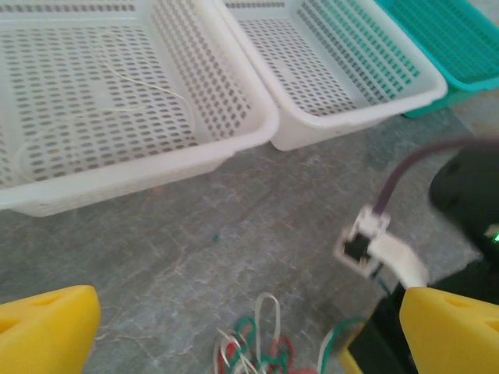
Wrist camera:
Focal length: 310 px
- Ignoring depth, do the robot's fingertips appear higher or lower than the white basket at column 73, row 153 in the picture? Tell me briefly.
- In the picture, the robot's fingertips appear lower than the white basket at column 73, row 153.
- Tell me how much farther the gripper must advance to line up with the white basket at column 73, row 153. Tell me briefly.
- Around 9.0 inches forward.
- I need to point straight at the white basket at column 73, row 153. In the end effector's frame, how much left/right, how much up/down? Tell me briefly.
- Shift 7.2 inches to the left and 1.3 inches down.
